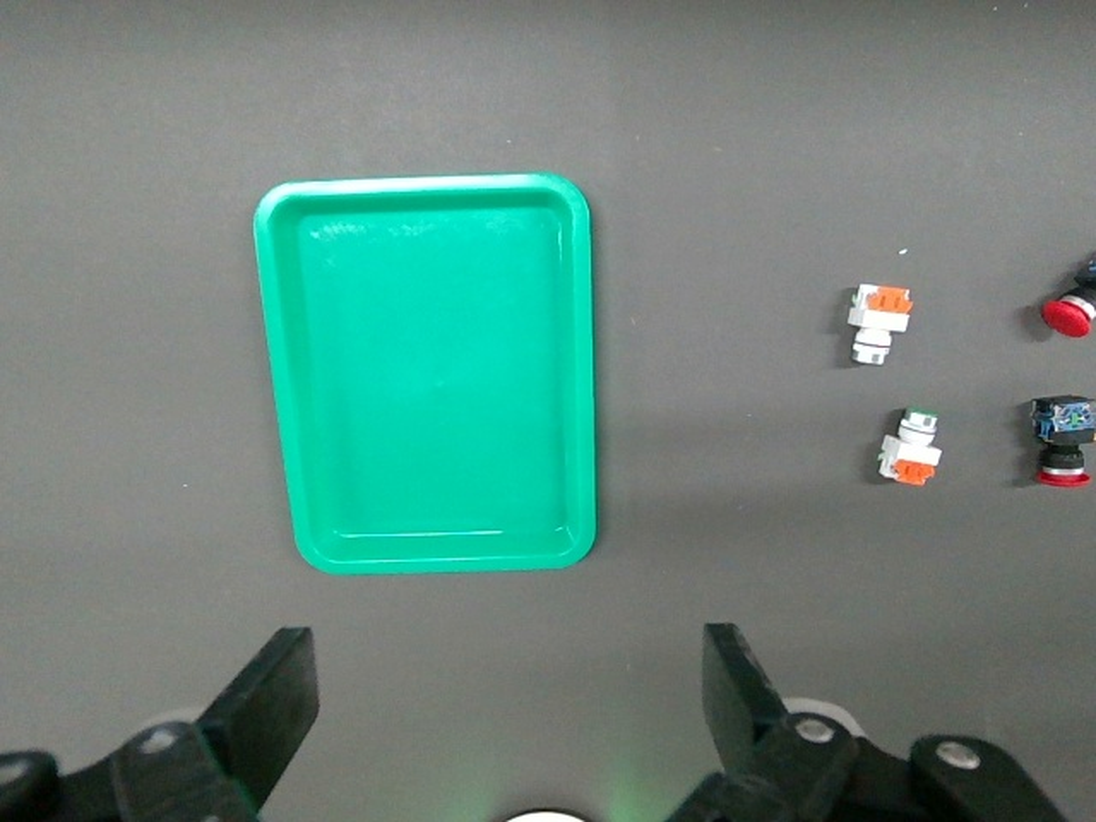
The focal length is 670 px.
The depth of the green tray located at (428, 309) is 56.0 centimetres.
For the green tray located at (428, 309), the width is 26.2 centimetres.
